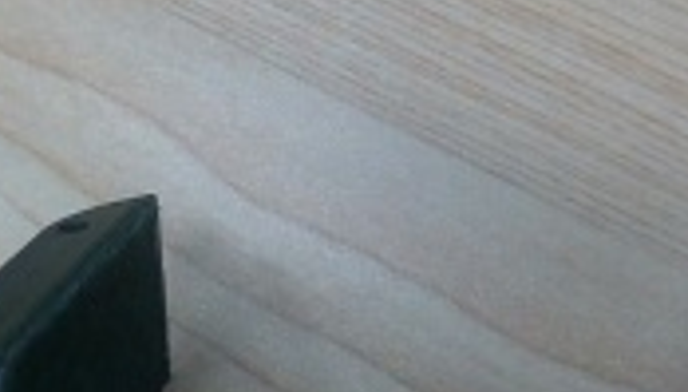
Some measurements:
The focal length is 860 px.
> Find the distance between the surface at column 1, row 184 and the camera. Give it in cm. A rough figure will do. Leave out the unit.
12
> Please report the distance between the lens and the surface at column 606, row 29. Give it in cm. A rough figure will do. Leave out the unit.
13
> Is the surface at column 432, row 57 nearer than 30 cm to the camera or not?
yes
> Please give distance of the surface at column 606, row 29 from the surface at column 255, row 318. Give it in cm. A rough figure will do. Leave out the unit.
7
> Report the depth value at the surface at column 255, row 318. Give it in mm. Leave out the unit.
109
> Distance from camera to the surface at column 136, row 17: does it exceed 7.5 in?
no
